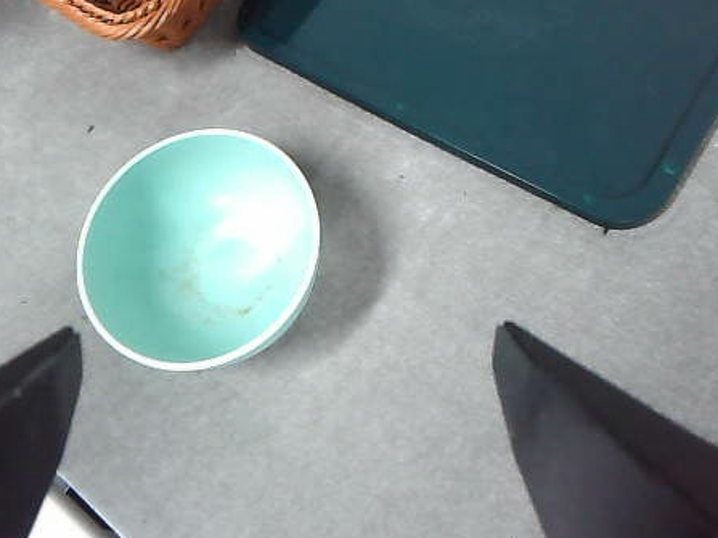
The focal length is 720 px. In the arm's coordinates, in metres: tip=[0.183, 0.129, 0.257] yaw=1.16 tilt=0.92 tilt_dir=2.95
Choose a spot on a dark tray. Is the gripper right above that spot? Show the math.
Dark tray: pixel (516, 32)
Spot straight below the gripper: (427, 500)
Offset right in the image ≈ 0.071 m
Offset up in the image ≈ 0.239 m
Image right, in the arm's axes = (cos(yaw), sin(yaw)) = (cos(1.16), sin(1.16)) = (0.399, 0.917)
Image up, in the arm's axes = (-sin(yaw), cos(yaw)) = (-0.917, 0.399)
Move = offset right × image right + offset up × image up = 0.071 × (0.399, 0.917) + 0.239 × (-0.917, 0.399) = (-0.191, 0.160) m
Target = tip + move = (0.183, 0.129) + (-0.191, 0.160) = (-0.008, 0.289) m
Length of the move = √((-0.191)² + 0.160²) = 0.249 m
Lined up (within 0.02 m)? 0.249 ≥ 0.02, so no
